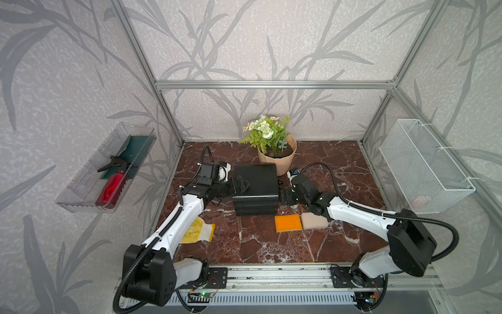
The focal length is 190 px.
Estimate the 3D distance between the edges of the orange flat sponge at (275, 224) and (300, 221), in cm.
11.8
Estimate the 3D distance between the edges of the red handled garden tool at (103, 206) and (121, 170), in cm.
13.3
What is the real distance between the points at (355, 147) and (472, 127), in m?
0.58
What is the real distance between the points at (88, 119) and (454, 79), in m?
1.26
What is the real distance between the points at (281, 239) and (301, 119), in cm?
68.2
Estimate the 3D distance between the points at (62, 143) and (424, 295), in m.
1.31
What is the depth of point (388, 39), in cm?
82.8
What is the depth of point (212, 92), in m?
1.01
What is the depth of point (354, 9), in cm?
74.7
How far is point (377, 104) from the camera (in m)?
1.07
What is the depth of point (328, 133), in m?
1.24
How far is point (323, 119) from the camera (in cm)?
116.0
